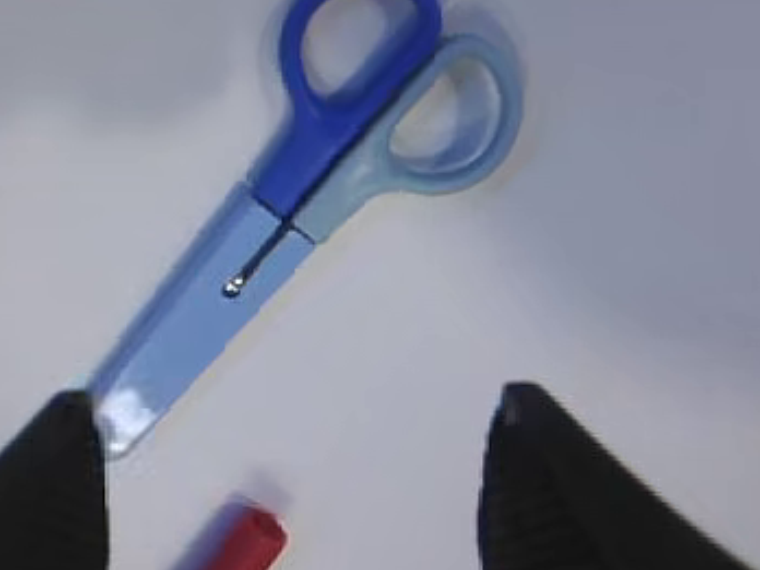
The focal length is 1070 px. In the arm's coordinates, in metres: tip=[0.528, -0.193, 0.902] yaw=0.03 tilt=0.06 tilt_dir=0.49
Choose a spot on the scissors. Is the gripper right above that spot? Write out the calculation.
Scissors: at (330, 162)
Where the gripper would land: (250, 108)
Offset right in the picture ≈ 0.017 m
Offset up in the picture ≈ -0.010 m
Picture right, in the arm's axes = (cos(yaw), sin(yaw)) = (cos(0.03), sin(0.03)) = (1.000, 0.030)
Picture up, in the arm's axes = (-sin(yaw), cos(yaw)) = (-0.030, 1.000)
Move = offset right * picture right + offset up * picture up = 0.017 * (1.000, 0.030) + (-0.010) * (-0.030, 1.000) = (0.017, -0.009) m
New position = tip + move = (0.528, -0.193) + (0.017, -0.009) = (0.545, -0.202) m
Length of the move = sqrt(0.017^2 + (-0.009)^2) = 0.019 m
Lined up (within 0.02 m)? 0.019 < 0.02, so yes
